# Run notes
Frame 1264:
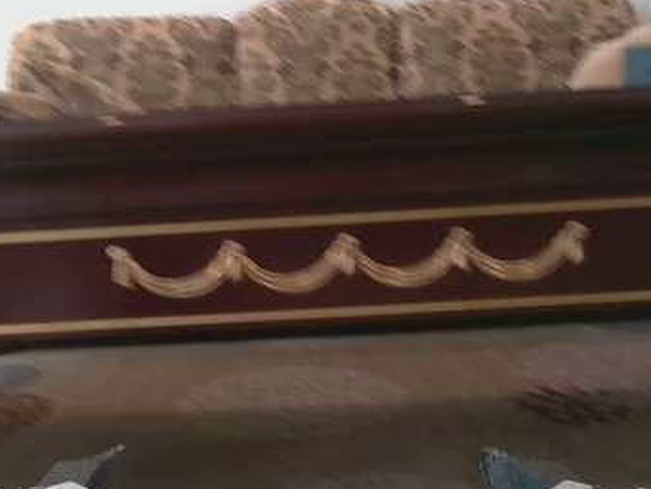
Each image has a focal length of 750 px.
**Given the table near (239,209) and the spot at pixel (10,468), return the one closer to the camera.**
table near (239,209)

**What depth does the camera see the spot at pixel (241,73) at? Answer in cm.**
243

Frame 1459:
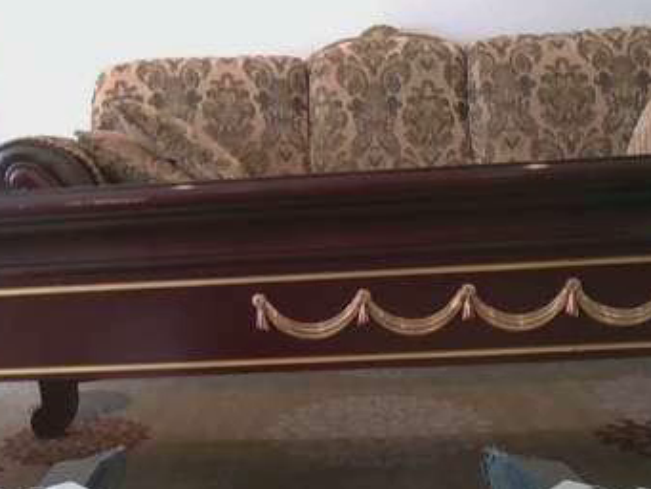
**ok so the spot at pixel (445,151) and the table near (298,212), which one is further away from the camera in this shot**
spot at pixel (445,151)

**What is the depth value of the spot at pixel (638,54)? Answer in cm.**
247

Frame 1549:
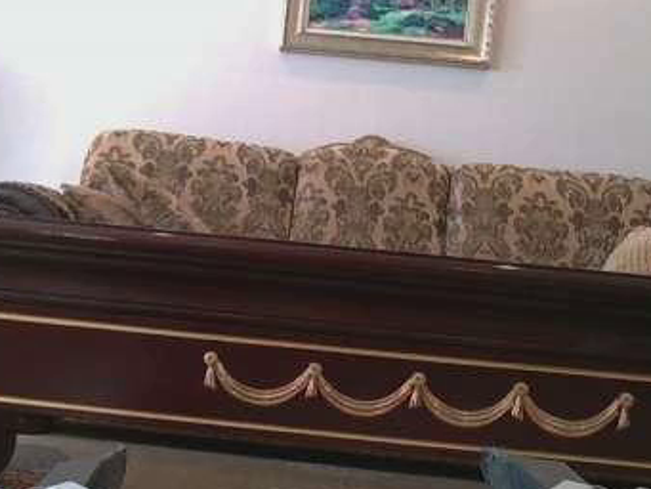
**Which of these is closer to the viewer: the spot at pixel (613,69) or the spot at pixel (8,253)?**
spot at pixel (8,253)

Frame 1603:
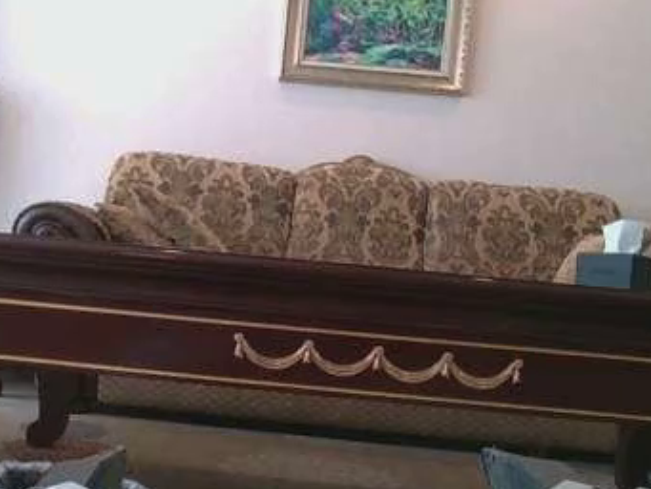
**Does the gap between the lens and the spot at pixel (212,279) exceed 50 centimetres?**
yes

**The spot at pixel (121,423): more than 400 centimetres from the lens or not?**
no

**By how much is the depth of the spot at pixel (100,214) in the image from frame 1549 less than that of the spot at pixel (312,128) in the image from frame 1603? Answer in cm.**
126

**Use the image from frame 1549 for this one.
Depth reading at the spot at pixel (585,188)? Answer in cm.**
258

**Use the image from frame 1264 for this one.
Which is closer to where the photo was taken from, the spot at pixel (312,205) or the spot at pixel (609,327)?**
spot at pixel (312,205)

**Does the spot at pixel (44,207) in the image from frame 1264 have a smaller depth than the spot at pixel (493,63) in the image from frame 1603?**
yes

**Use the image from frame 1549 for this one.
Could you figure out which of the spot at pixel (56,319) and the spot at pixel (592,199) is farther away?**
spot at pixel (592,199)

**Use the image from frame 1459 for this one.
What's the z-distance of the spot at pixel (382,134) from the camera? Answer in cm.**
249

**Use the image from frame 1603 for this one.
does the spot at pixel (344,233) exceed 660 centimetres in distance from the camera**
no

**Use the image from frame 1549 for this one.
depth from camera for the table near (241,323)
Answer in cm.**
78

